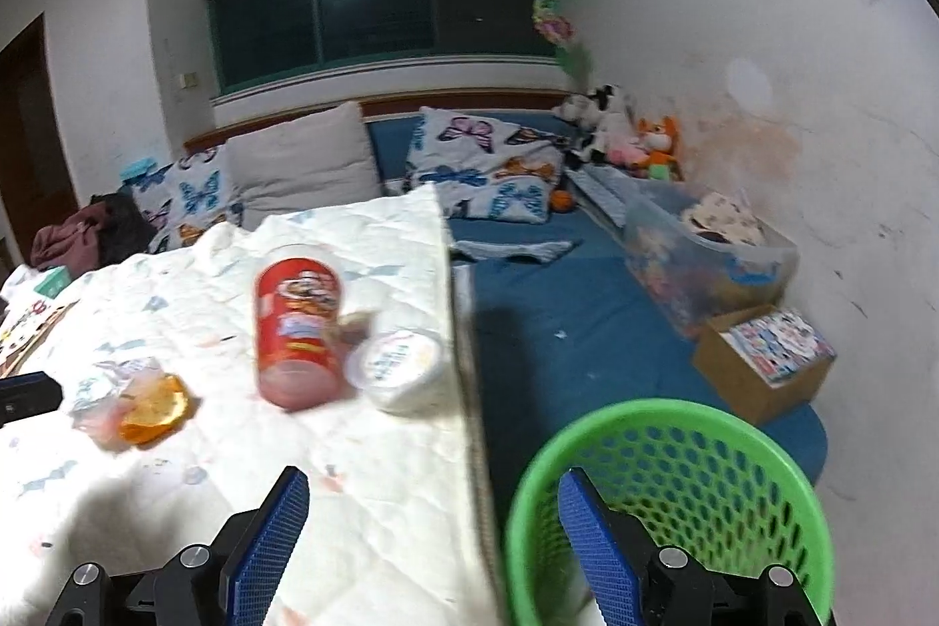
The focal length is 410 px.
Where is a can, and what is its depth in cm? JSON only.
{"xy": [297, 336], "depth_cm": 26.9}
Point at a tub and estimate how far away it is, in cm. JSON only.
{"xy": [400, 370], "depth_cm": 28.3}
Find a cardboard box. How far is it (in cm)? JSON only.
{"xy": [764, 350], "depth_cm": 61.9}
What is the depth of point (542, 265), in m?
1.069
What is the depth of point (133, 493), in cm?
23.7
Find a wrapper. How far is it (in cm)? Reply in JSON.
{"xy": [123, 396], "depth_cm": 26.3}
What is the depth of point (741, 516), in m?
0.286
